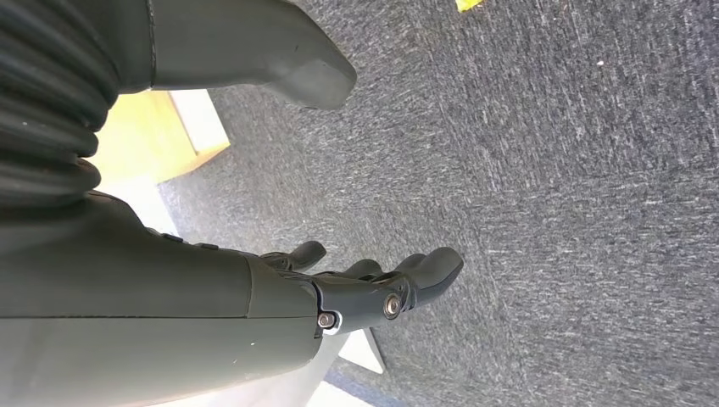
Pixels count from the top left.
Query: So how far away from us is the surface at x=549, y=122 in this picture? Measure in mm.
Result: 606 millimeters.
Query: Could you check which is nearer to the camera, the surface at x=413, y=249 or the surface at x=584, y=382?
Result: The closer one is the surface at x=584, y=382.
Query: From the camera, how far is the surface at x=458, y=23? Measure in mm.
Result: About 645 millimeters from the camera.
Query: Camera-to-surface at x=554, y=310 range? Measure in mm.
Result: 748 millimeters, roughly.
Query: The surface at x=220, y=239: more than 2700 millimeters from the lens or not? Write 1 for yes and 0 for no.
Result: 0
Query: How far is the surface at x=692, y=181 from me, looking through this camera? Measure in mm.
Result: I'd say 506 millimeters.
